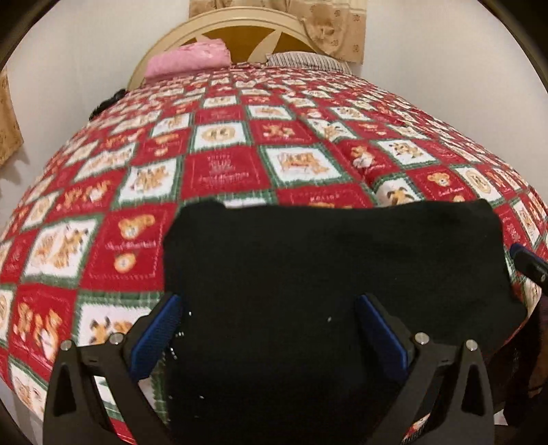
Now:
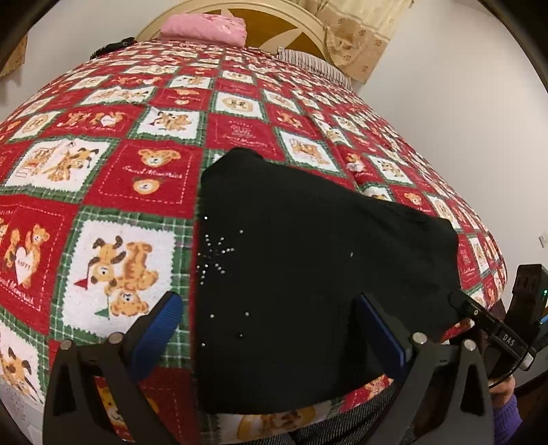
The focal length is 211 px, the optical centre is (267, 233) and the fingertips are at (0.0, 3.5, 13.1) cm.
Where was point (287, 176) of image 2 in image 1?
[249, 222]
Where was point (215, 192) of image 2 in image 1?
[173, 262]
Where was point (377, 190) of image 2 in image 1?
[393, 184]
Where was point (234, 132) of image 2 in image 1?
[212, 169]
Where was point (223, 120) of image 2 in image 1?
[201, 159]
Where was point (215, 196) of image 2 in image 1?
[173, 267]
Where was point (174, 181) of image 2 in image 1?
[148, 251]
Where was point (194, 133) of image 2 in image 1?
[170, 185]
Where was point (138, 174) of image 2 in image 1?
[118, 249]
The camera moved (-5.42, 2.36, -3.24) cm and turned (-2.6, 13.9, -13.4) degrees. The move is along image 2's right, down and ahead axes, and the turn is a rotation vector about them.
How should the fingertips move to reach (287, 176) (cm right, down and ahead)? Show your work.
In image 1: (249, 222)
Lens distortion: small
With the camera's turn undone = (249, 222) rotated by (2.6, -13.9, 13.4) degrees = (200, 201)
Shift in x = 200 - 287 = -87 px
Pixels from centre = 200 - 267 = -67 px
Depth = (focal length * move right - pixels from centre * move ahead) / shift = (211 * (-5.42) - (-67) * (-3.24)) / (-87) = (-1143.62 - 217.08) / (-87) = -1360.7 / (-87) = 15.6 cm
Right of the camera = (x - centre x) * depth / focal length = (287 - 267) * 15.6 / 211 = 1.5 cm
Down from the camera = (y - centre y) * depth / focal length = (176 - 233) * 15.6 / 211 = -4.2 cm
From the fingertips = (right, down, depth) - fingertips = (1.5, -4.2, 15.6) - (0.0, 3.5, 13.1) = (1.5, -7.7, 2.5) cm
Would closing now pinch that exact spot? no
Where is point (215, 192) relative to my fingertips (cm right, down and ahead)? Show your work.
In image 1: (173, 262)
Lens distortion: small
With the camera's turn undone = (173, 262) rotated by (2.6, -13.9, 13.4) degrees = (100, 224)
Shift in x = 100 - 215 = -115 px
Pixels from centre = 100 - 267 = -167 px
Depth = (focal length * move right - pixels from centre * move ahead) / shift = (211 * (-5.42) - (-167) * (-3.24)) / (-115) = (-1143.62 - 541.08) / (-115) = -1684.7 / (-115) = 14.6 cm
Right of the camera: about -3.8 cm
Down from the camera: about -3.0 cm
From the fingertips = (right, down, depth) - fingertips = (-3.8, -3.0, 14.6) - (0.0, 3.5, 13.1) = (-3.8, -6.5, 1.5) cm
Would closing now pinch that exact spot? no
